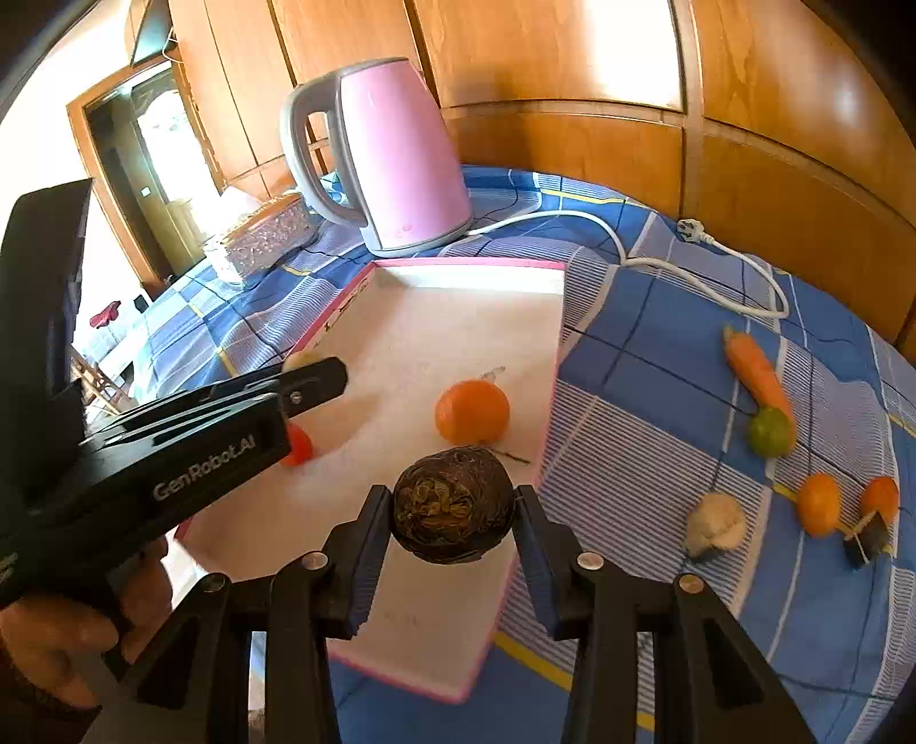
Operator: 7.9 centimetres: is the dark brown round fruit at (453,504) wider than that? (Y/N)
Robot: N
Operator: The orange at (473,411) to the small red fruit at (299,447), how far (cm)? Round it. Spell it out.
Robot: eleven centimetres
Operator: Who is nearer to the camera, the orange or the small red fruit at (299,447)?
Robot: the orange
